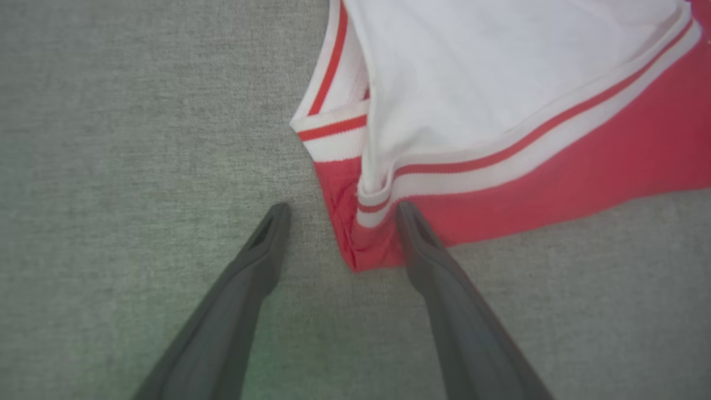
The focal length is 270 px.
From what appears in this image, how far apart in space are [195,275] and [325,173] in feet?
0.191

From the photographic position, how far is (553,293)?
0.342 feet

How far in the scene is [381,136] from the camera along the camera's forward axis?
0.099 metres

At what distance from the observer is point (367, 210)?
0.095m

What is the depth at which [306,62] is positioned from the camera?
110mm

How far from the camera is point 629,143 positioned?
4.26 inches

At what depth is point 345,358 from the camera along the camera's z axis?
3.80 inches

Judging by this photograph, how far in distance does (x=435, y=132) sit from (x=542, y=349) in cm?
9.3

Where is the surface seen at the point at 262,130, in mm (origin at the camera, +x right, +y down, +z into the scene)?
(-35, -22, 104)

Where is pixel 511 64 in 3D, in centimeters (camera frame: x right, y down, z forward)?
(6.4, -5.1, 11.1)

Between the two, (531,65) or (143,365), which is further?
(531,65)

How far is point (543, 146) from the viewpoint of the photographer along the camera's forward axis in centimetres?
10.5

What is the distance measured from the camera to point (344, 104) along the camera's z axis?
0.345ft

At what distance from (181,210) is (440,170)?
9.5cm

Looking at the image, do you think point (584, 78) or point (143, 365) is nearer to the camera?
point (143, 365)

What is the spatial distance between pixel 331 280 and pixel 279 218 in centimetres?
3.0

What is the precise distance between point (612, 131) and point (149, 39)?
193mm

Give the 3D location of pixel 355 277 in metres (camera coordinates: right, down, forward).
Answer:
(0.000, 0.032, 0.099)

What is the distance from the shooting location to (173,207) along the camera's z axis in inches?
3.80

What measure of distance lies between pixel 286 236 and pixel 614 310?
13.3 centimetres
